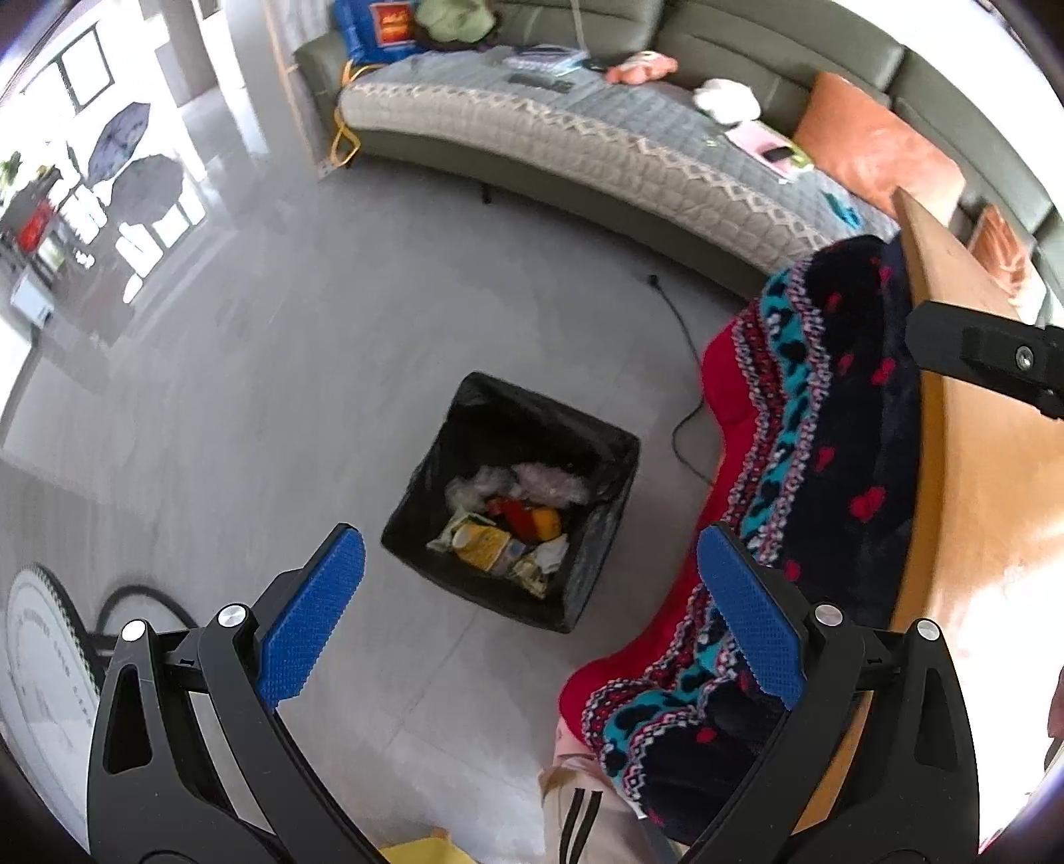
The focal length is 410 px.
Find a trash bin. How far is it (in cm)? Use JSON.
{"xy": [497, 421], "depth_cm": 74.1}
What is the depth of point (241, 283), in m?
1.057
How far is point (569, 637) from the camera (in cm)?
72.5
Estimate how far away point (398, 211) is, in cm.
115.1
